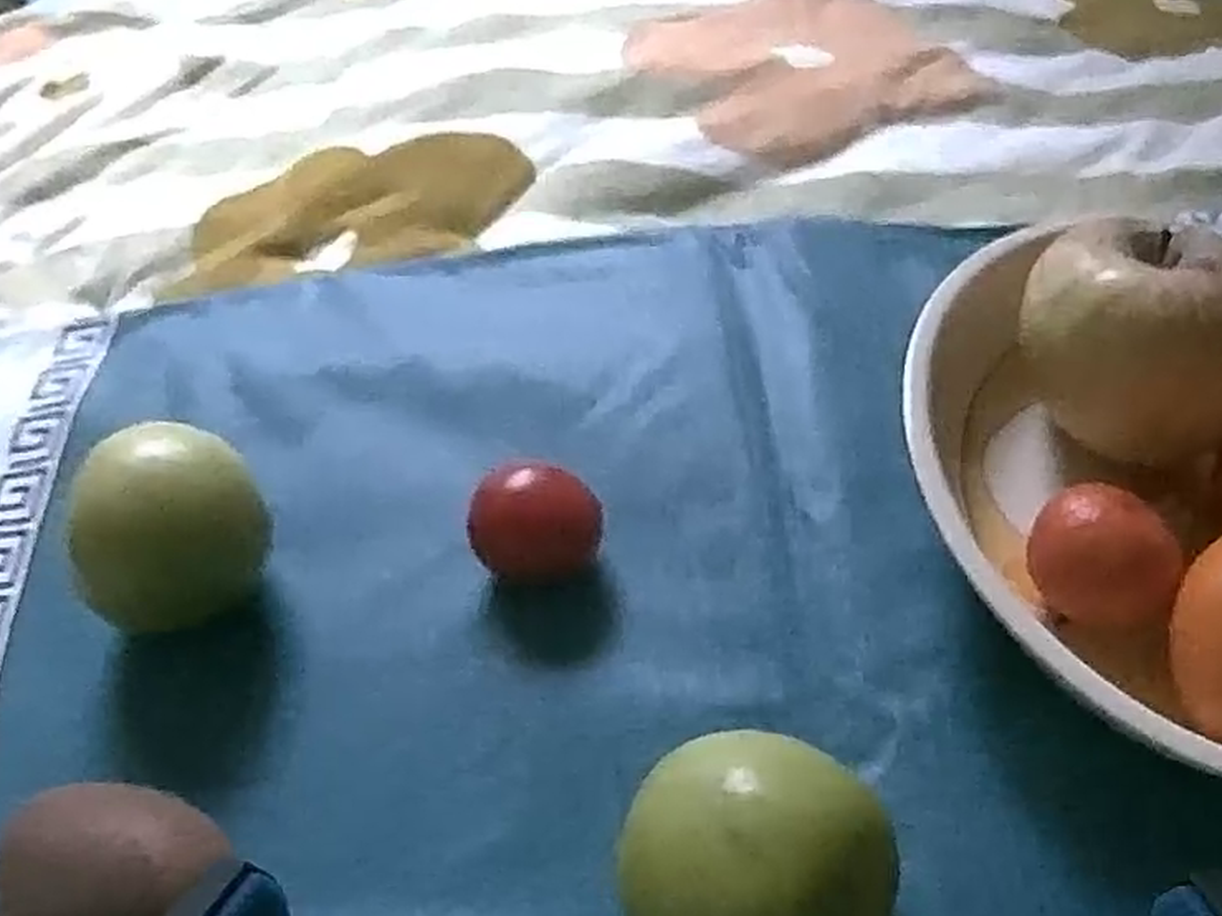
> Looking at a see-through print of this image from the printed side, is the small red tomato at x=531, y=521 to the left or right of the green fruit at x=751, y=850?
left
> After a quarter turn clockwise of the image, which of the small red tomato at x=531, y=521 or the green fruit at x=751, y=850 lies closer to the right edge?
the small red tomato
> If the green fruit at x=751, y=850 were slid straight toward the small red tomato at x=531, y=521, would it move left or right across the image?
left
> Which side of the frame, right or left, is free of the bowl at x=981, y=438?
left
